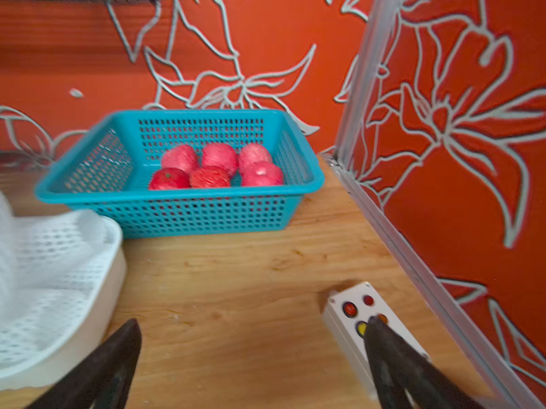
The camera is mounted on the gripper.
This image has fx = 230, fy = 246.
Q1. Ignore everything else; how wide is the teal basket at (100, 176), in centimeters? A rough figure will do. Digits only.
A1. 35

Q2. How far is it from the teal basket at (100, 176) over to the apple at (170, 178), in centimeters? A rough figure will do. Digits only.
A2. 12

